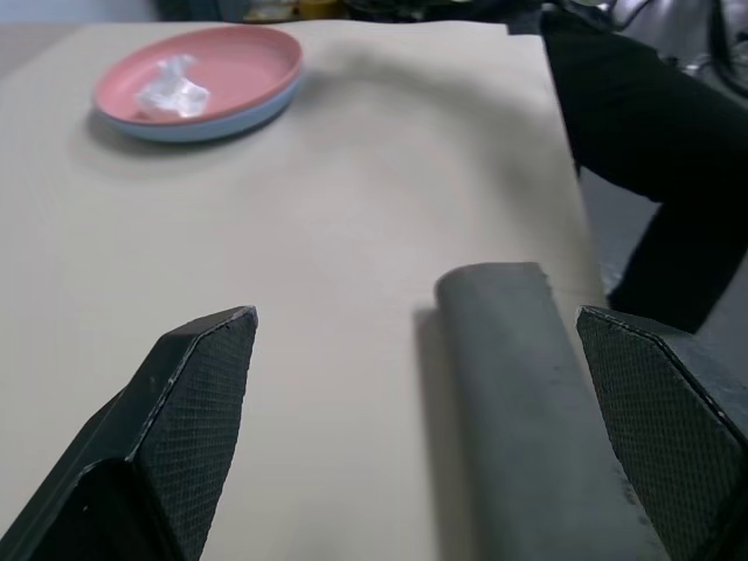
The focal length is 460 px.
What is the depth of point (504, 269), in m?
0.24
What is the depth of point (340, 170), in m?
0.36
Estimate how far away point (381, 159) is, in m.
0.37
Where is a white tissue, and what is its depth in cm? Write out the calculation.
Position in the image: (170, 96)
Endpoints: (138, 103), (193, 83)
Span in the image = sqrt((193 - 138)**2 + (103 - 83)**2) = 59 px
Real span ~ 5.2 cm
Distance = focal length * real span / span in the image = 460 * 5.2 / 59 = 40.5 cm
